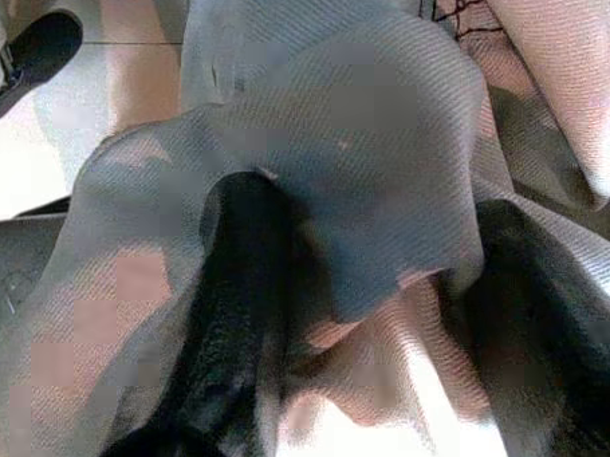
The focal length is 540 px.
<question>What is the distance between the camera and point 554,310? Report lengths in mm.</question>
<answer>67</answer>
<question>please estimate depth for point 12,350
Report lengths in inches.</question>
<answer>4.6</answer>
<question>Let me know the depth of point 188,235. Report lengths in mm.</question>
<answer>108</answer>
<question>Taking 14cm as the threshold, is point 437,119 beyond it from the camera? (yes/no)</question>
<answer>No</answer>
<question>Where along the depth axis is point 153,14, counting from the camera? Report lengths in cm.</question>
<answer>65.8</answer>
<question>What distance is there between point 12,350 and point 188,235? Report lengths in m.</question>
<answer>0.046</answer>
